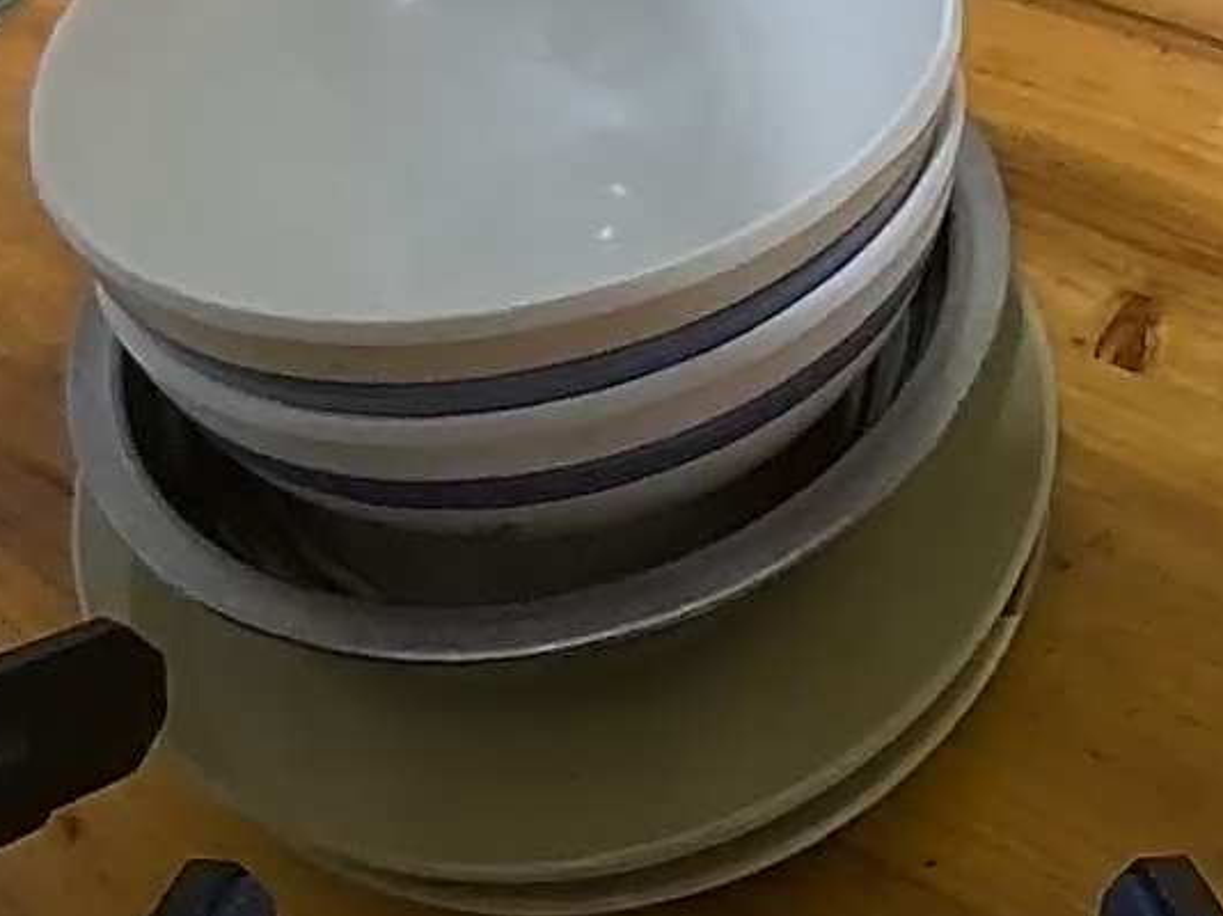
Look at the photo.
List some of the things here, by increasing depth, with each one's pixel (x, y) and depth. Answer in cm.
white bowl: [688, 392], 13.8 cm
gray metal bowl: [209, 532], 16.4 cm
beige plate: [617, 759], 17.1 cm

